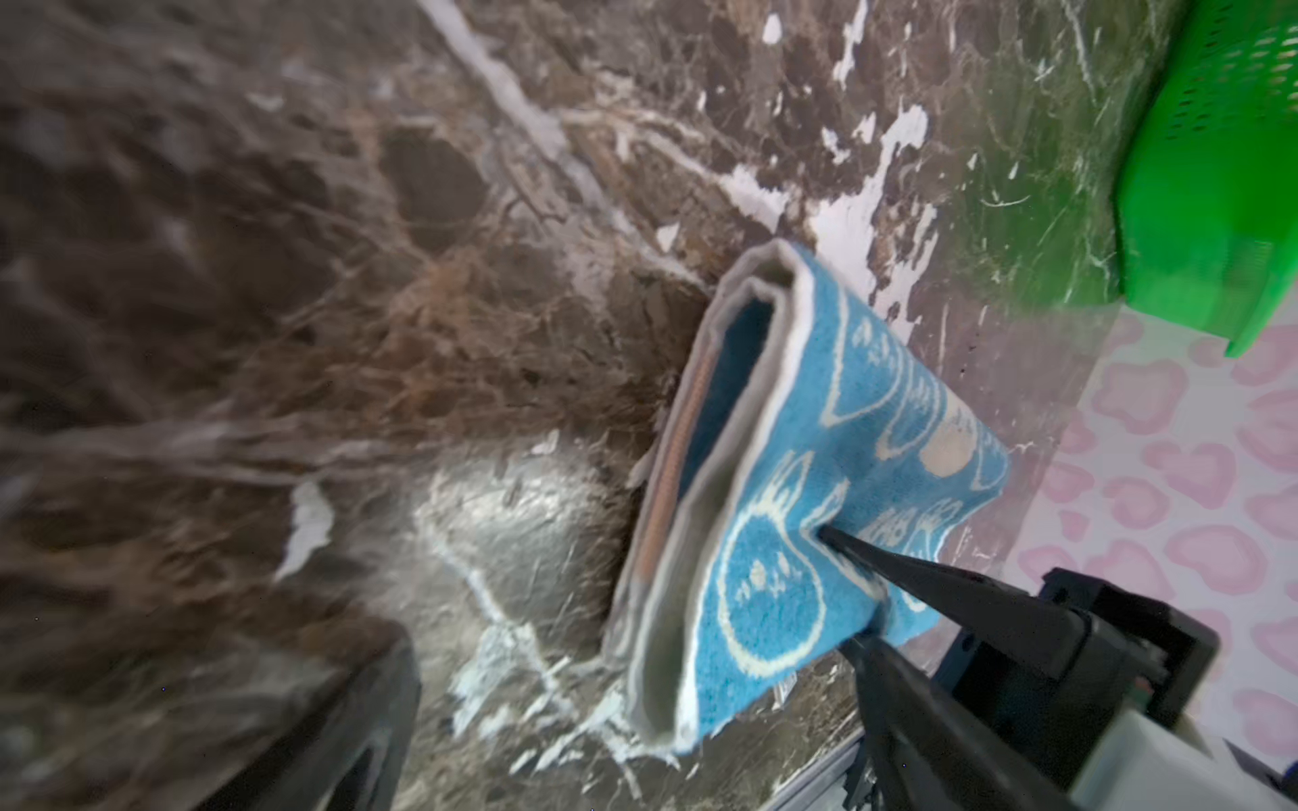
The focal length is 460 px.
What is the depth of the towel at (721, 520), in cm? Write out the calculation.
True size: about 12.6 cm
Endpoints: (605, 633), (903, 344)
Size in pixels = sqrt((903 - 605)^2 + (633 - 344)^2) = 415 px
Depth = focal length * true size / size in pixels = 460 * 12.6 / 415 = 14.0 cm
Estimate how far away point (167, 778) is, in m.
0.076
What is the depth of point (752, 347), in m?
0.114
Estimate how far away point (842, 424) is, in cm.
14.4
